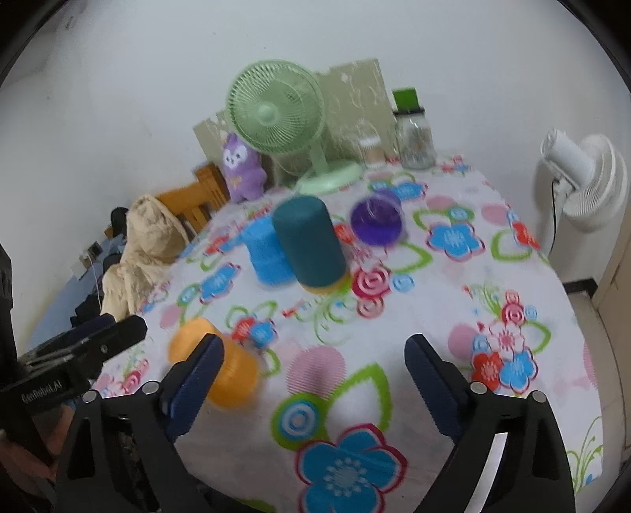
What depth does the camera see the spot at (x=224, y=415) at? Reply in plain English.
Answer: The spot at (x=224, y=415) sits 206 millimeters from the camera.
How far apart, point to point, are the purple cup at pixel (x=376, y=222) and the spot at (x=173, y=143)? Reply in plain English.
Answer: The Euclidean distance from the purple cup at pixel (x=376, y=222) to the spot at (x=173, y=143) measures 786 millimeters.
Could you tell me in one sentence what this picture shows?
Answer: Black gripper jaws reach toward a table with a bright floral cloth, which holds several colorful cups, a light green fan, a purple toy and a jar with a green lid, with a white fan on the wall to the right.
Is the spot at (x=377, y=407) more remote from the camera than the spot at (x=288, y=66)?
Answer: no
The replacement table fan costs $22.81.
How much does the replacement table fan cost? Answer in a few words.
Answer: $22.81
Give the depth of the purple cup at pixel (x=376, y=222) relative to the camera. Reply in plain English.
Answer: The purple cup at pixel (x=376, y=222) lies at roughly 356 millimeters from the camera.
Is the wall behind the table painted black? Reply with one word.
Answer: No
